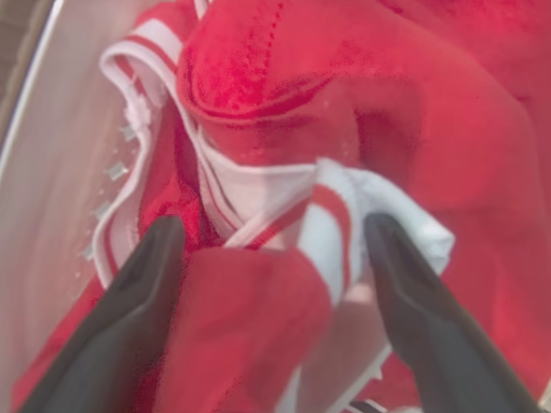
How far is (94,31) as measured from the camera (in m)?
0.129

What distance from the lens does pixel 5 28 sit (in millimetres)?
105

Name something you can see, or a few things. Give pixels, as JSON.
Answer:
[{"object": "clothing", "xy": [413, 81]}]

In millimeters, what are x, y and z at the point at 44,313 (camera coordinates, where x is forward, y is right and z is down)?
(150, -75, 35)

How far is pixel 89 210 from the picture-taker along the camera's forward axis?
0.159 m

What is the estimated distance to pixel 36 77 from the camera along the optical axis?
11.9cm

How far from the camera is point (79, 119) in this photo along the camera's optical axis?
13.9 centimetres

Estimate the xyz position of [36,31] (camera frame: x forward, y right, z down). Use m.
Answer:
(0.113, -0.060, -0.044)

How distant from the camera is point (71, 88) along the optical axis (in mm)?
131

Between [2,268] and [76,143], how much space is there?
4.2cm

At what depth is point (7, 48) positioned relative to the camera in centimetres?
10.8

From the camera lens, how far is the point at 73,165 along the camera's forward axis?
14.4 centimetres
